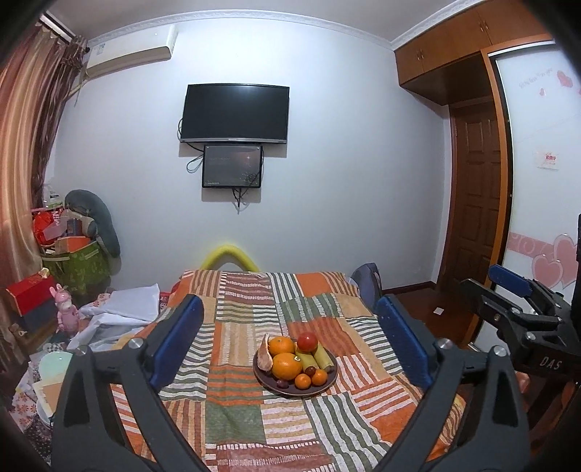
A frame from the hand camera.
| nearer the camera, the TV at (235, 112) or the surface at (404, 258) | TV at (235, 112) |
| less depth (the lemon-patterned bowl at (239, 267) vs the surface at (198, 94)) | no lemon-patterned bowl visible |
| pixel of the striped patchwork cloth | (254, 312) |
| distance between the surface at (320, 212) and the dark round plate at (326, 382) (meters) | 1.4 |
